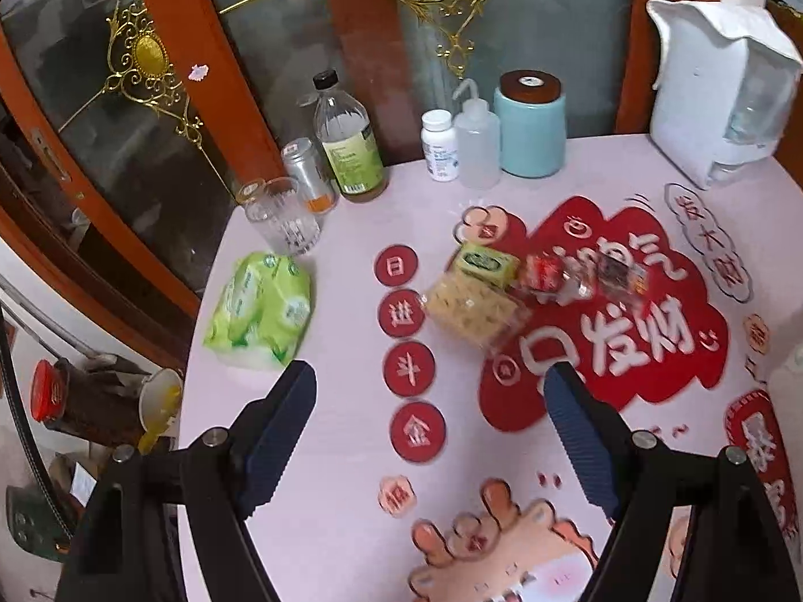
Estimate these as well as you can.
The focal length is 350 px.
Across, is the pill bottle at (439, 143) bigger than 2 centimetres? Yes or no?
Yes
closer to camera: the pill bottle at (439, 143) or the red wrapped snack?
The red wrapped snack
